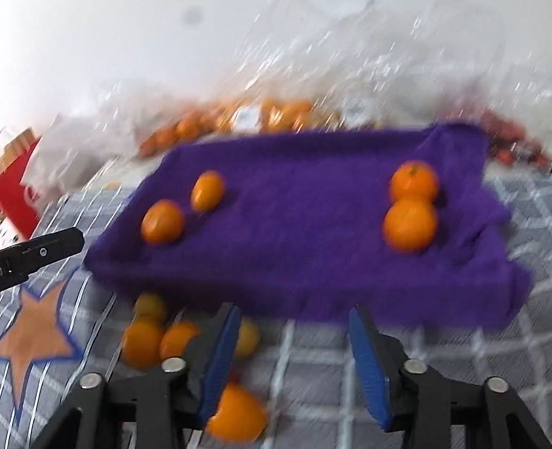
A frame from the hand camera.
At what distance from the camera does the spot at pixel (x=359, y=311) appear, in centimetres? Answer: 10.2
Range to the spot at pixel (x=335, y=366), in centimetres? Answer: 15.6
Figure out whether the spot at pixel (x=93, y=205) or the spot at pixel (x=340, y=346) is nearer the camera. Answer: spot at pixel (x=340, y=346)
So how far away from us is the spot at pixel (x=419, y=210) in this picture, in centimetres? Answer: 18.9
